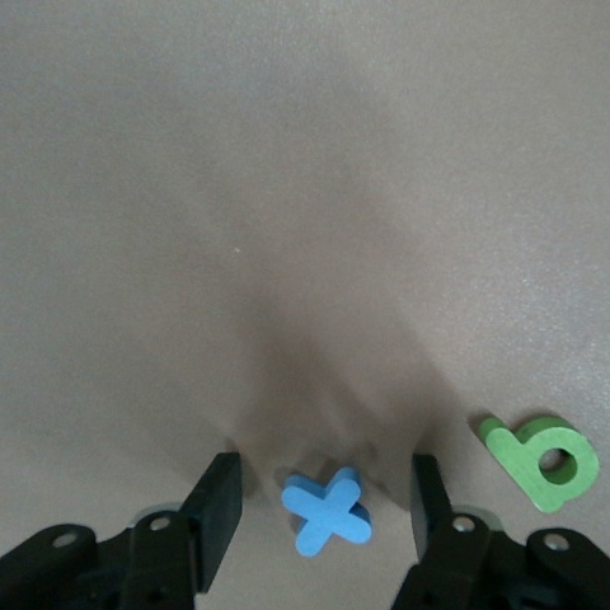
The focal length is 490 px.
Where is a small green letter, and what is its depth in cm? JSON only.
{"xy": [519, 451], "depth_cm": 14.1}
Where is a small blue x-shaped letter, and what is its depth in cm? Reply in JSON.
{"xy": [329, 508], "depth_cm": 14.5}
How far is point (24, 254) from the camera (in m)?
0.144
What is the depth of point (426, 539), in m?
0.121
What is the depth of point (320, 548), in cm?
14.7
